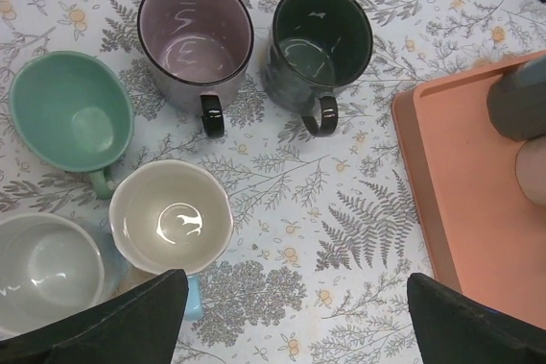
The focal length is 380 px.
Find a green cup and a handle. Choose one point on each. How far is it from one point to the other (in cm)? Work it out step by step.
Green cup: pixel (71, 109), depth ~ 33.4 cm
Handle: pixel (329, 109), depth ~ 32.6 cm
Offset across the image ~ 23.1 cm
Depth offset = 33.4 - 32.6 = 0.8 cm
Straight-line distance = sqrt(offset across the image**2 + depth offset**2) = sqrt(23.1**2 + 0.8**2) = 23.1 cm
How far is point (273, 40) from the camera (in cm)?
30.8
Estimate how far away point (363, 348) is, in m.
0.416
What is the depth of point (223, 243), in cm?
26.9
